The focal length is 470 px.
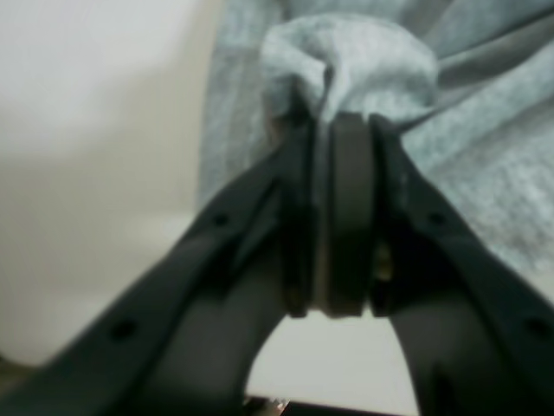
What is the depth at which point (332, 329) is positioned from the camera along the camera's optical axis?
222 millimetres

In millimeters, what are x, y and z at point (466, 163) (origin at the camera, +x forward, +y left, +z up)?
(150, -63, 15)

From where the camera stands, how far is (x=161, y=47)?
0.777 ft

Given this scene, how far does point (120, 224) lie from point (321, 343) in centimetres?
12.9

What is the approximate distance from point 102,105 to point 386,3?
0.555ft

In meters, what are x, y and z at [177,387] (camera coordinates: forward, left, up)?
(0.067, 0.013, -0.024)

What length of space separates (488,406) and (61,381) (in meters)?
0.054

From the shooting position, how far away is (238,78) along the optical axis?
0.651 feet

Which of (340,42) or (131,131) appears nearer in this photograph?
(340,42)

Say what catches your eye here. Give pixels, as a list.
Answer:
- shirt (345,61)

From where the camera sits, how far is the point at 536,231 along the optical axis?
145 millimetres

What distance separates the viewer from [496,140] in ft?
0.480

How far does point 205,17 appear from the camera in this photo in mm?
221

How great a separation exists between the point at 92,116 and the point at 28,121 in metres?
0.053

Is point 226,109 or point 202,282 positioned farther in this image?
point 226,109

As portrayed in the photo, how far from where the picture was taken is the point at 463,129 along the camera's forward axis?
0.147m

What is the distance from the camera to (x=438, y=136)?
14.8 centimetres

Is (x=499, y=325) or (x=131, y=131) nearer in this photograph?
(x=499, y=325)
